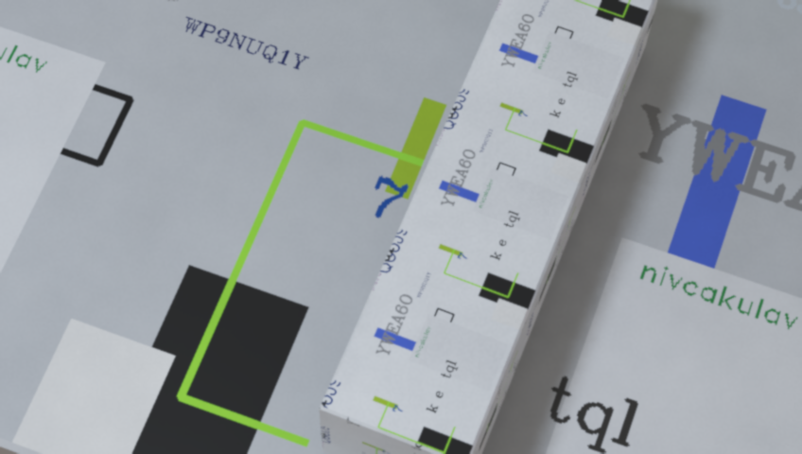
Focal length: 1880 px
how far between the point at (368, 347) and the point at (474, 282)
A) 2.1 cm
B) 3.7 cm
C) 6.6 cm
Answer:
B) 3.7 cm
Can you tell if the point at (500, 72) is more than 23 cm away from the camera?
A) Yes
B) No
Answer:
A) Yes
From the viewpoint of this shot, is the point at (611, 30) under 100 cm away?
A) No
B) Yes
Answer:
B) Yes
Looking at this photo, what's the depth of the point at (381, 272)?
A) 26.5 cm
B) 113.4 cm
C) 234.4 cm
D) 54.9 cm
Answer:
D) 54.9 cm
